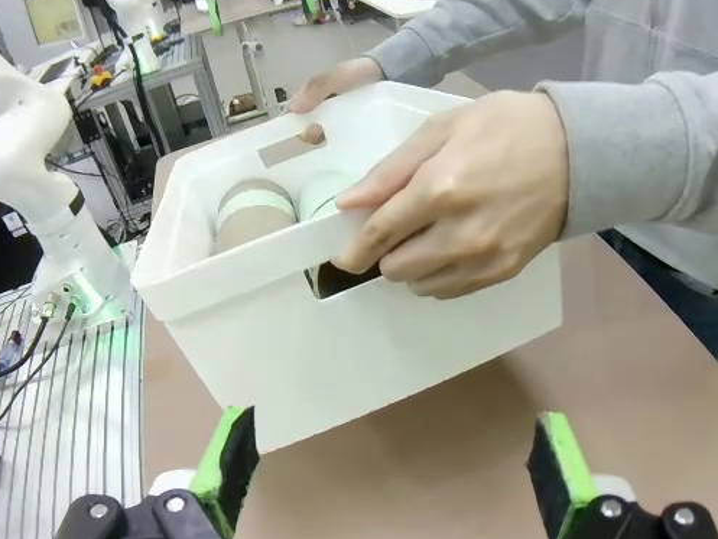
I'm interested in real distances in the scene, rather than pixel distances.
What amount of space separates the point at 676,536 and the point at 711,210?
274 millimetres

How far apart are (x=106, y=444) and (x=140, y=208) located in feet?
6.990

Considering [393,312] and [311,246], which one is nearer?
[311,246]

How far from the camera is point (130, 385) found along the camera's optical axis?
76.6 centimetres

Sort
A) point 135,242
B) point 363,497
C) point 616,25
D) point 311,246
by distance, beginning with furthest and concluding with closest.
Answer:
1. point 135,242
2. point 616,25
3. point 363,497
4. point 311,246

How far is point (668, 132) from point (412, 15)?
1622 mm

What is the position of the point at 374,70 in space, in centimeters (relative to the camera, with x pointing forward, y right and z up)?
(58.2, 1.9, 23.6)

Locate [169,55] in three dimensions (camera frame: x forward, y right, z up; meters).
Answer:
(2.339, -0.955, 1.071)

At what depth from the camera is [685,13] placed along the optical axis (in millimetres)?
406

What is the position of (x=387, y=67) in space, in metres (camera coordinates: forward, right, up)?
(0.594, 0.035, 0.244)

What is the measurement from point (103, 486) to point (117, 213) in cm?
222.2

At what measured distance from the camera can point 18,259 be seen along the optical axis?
2007mm

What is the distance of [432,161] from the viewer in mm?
254

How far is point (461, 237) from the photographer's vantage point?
0.250 metres

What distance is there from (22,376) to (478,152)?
2.981ft

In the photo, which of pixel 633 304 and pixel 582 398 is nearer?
pixel 582 398

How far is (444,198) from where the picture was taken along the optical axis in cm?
24.4

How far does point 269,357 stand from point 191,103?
114.49 inches

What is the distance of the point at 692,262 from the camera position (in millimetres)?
561

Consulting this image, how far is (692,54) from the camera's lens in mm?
421

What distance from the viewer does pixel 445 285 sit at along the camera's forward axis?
27.4 centimetres

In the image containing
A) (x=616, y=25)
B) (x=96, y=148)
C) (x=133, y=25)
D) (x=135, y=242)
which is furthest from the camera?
(x=96, y=148)

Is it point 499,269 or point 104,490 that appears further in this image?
point 104,490
